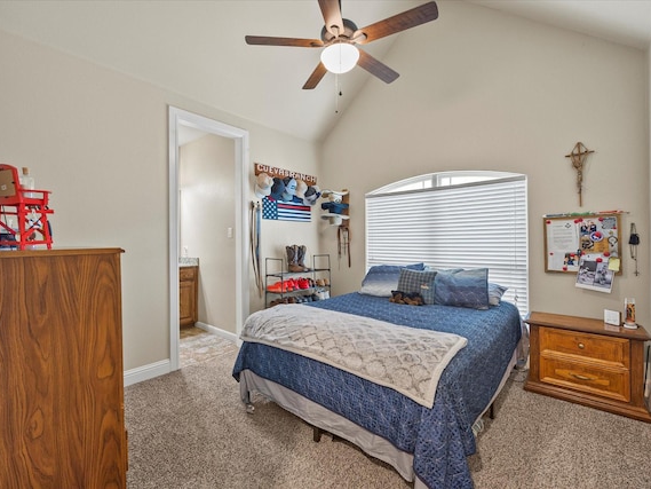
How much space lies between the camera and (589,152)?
2811 millimetres

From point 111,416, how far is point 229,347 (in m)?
2.64

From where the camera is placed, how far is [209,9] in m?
2.66

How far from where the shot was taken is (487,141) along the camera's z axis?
3318 millimetres

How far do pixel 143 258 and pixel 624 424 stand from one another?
3848mm

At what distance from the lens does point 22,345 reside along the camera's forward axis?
3.28 ft

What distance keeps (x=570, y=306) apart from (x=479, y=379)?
1.66m

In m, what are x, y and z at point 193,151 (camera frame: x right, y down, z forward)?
(-1.91, -1.34, 4.59)

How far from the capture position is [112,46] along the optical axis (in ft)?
8.26

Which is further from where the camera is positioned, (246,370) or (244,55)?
(244,55)

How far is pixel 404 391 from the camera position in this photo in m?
1.56

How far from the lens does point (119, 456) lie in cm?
120

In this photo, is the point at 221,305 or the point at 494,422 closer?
the point at 494,422

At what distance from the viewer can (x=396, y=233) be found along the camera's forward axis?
4058 millimetres

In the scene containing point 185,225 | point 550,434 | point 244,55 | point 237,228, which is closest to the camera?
point 550,434

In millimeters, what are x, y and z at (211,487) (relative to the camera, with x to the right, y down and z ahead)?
(-588, 1240, 1628)

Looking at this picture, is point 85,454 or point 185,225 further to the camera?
point 185,225

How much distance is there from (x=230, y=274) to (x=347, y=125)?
2.53m

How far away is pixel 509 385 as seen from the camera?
276cm

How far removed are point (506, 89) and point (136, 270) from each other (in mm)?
3875

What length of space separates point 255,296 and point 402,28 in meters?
3.01

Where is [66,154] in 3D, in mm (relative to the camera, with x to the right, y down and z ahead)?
(-1995, -696, 2416)

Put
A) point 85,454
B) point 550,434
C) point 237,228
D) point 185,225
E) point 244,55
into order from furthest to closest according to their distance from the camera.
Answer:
point 185,225 > point 237,228 > point 244,55 > point 550,434 > point 85,454
